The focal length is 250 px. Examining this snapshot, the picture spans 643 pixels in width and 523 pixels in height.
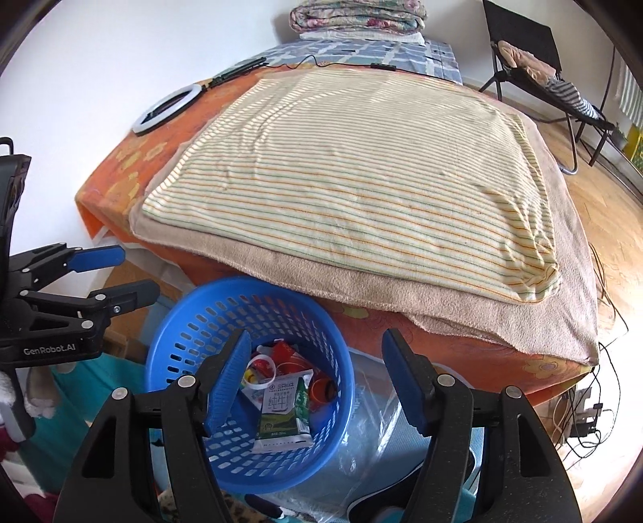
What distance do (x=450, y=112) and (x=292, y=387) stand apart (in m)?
0.529

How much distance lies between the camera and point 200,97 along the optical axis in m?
0.544

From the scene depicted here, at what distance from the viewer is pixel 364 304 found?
0.640 ft

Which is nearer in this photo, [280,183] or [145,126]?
[280,183]

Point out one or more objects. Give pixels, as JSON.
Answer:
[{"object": "chair", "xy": [526, 35]}]

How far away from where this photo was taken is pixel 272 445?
0.281 m

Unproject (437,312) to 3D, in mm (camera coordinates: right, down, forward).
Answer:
(98, 36, 182)

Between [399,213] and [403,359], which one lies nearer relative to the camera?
[403,359]

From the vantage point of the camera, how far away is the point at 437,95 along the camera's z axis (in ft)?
1.140

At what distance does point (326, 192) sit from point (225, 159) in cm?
16.6

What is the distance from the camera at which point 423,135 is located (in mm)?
288

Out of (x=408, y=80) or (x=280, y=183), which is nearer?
(x=280, y=183)

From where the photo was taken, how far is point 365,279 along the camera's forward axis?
20.4cm

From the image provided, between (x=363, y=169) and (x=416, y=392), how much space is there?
243 mm

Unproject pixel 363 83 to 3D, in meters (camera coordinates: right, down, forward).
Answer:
(0.095, -0.368, 0.388)

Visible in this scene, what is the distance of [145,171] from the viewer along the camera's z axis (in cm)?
37.7

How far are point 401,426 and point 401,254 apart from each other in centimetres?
36.7

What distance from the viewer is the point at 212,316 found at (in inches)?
12.68
